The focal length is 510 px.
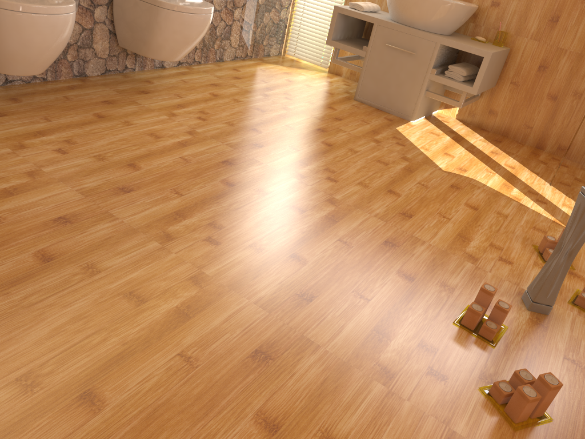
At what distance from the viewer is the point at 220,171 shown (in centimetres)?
222

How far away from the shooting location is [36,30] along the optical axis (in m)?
2.04

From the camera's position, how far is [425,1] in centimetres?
317

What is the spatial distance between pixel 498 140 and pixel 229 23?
2090 millimetres

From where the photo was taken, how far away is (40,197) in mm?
1757

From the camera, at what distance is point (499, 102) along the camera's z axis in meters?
3.60

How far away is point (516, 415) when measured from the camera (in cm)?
130

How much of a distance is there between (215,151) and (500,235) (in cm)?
135

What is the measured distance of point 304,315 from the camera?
1.50m

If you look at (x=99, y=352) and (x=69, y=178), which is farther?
(x=69, y=178)

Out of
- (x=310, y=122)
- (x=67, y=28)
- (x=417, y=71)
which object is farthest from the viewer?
(x=417, y=71)

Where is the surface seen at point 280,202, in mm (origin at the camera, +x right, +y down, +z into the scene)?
(-48, -69, 2084)

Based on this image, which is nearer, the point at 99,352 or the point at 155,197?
the point at 99,352

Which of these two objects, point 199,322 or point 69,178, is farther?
point 69,178

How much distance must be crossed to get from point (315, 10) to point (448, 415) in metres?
3.65

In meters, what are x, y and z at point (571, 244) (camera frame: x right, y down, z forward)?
(0.90, 0.08, 1.65)

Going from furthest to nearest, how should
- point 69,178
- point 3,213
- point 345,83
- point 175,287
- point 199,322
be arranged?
point 345,83
point 69,178
point 3,213
point 175,287
point 199,322

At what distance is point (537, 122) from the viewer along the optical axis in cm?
350

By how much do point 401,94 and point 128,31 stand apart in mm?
1791

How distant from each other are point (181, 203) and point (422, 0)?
220 cm

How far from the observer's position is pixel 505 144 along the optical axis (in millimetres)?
3471

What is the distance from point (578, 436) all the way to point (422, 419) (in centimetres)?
43

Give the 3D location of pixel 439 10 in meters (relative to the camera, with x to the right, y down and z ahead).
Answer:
(0.92, -1.31, 3.18)
